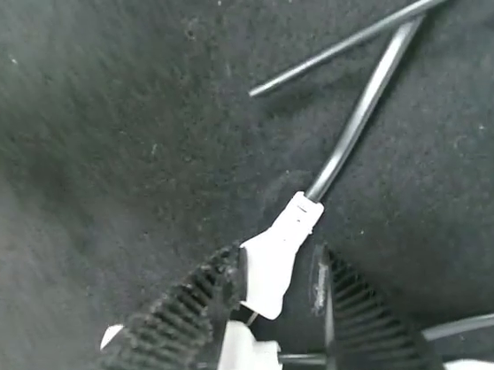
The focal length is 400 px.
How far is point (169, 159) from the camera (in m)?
0.116
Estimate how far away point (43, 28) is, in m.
0.104
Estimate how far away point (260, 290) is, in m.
0.122
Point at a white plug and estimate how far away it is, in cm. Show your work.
Pixel: (270, 251)
Edge pixels: (248, 307), (296, 193)
Size in pixels = sqrt((296 - 248)**2 + (307 - 193)**2) = 124 px
True size ~ 3.8 cm
Distance = focal length * true size / size in pixels = 400 * 3.8 / 124 = 12.3 cm
